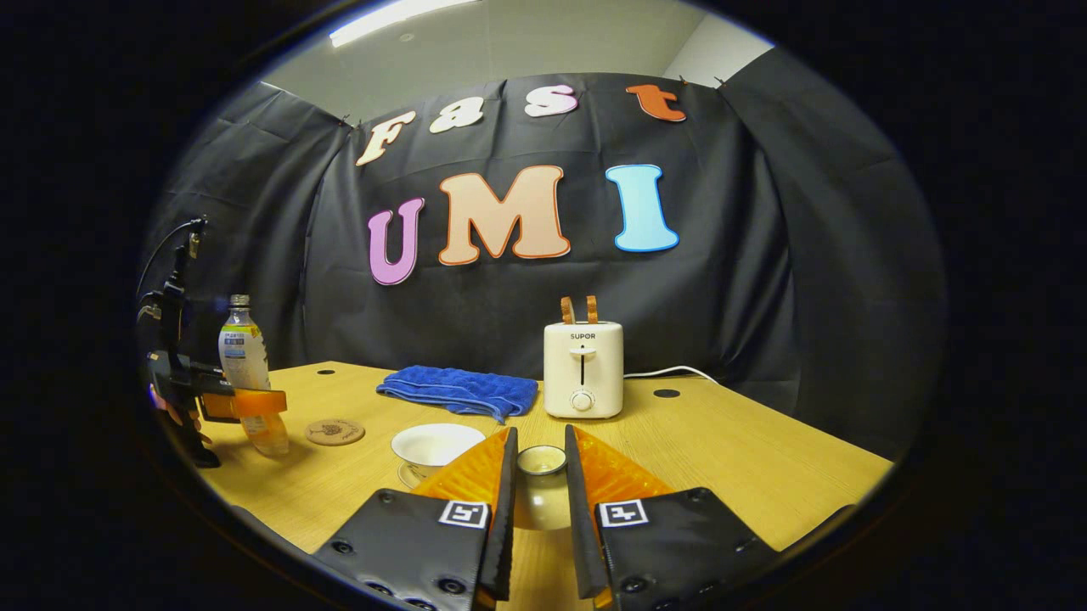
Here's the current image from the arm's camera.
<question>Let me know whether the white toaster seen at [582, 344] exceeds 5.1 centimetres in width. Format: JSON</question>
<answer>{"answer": true}</answer>
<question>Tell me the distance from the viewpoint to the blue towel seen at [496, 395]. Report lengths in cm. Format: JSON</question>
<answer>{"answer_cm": 48.0}</answer>
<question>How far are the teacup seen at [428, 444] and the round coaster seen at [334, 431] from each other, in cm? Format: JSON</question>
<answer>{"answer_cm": 19.7}</answer>
